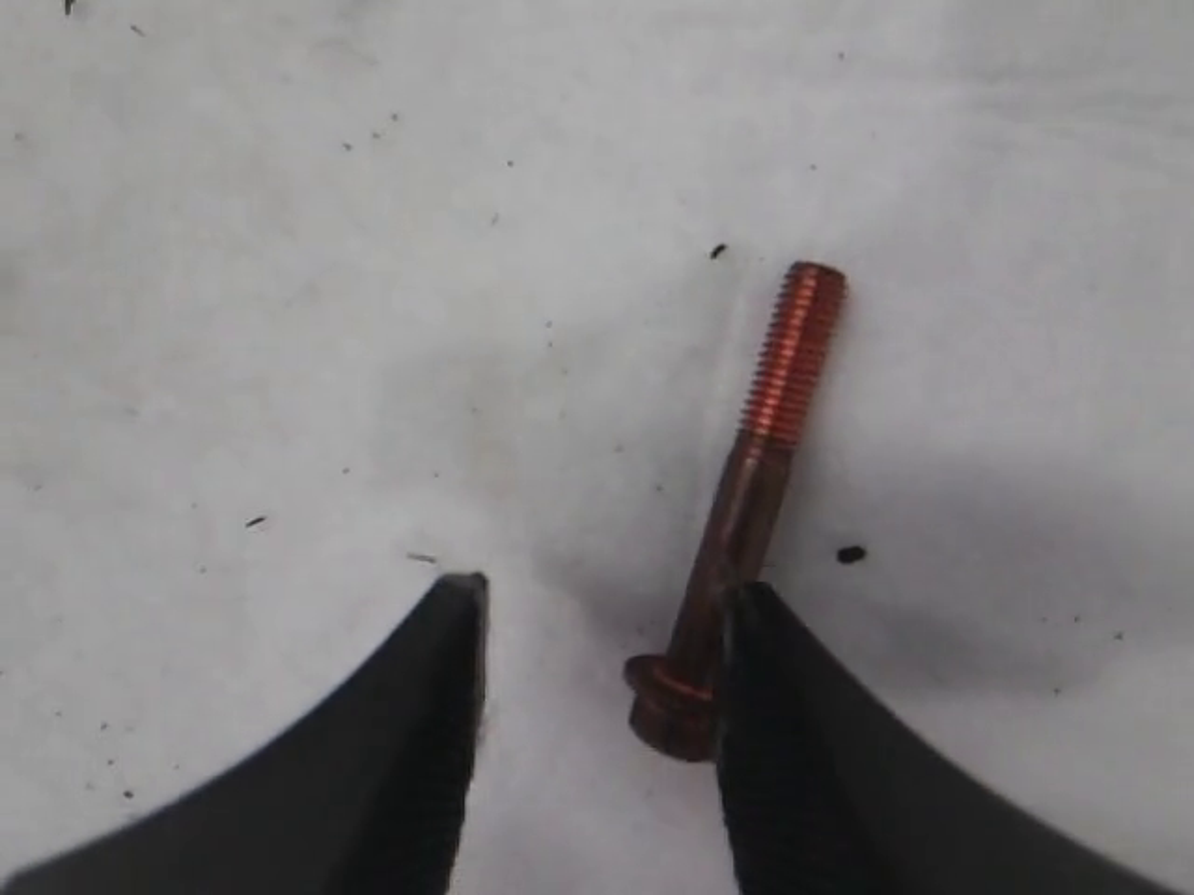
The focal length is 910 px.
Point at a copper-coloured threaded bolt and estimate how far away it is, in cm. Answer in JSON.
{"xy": [674, 716], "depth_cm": 13.4}
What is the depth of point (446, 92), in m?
0.137
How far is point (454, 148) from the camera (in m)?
0.138
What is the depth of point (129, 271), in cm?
14.5
